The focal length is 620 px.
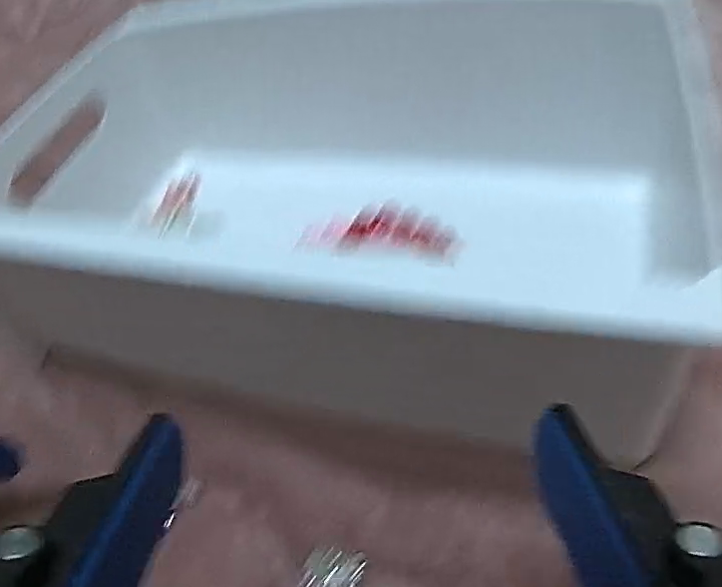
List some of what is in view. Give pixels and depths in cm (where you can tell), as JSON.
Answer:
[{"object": "red bracelet", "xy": [381, 233]}, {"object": "sparkly stud", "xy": [333, 574], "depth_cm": 18.5}]

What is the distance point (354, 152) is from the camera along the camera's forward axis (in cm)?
31.8

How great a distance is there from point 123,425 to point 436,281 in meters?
0.17

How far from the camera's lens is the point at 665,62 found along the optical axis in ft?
0.72

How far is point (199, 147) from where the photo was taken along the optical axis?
354 mm

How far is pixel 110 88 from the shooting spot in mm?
304

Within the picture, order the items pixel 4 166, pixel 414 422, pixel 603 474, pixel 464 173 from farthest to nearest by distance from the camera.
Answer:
1. pixel 464 173
2. pixel 4 166
3. pixel 414 422
4. pixel 603 474

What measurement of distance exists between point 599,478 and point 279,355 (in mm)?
119

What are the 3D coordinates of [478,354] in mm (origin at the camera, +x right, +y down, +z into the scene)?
(30, 16, 153)

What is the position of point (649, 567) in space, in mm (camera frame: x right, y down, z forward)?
(39, 37, 70)

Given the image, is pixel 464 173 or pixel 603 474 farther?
pixel 464 173

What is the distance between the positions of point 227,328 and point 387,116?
157 mm

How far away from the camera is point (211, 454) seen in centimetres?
22.5

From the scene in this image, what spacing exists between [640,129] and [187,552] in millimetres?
256

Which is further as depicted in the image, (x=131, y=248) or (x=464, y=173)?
(x=464, y=173)

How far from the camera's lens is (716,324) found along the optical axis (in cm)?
10.7

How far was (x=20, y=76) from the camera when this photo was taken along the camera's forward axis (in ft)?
1.53

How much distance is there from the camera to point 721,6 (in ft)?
1.14
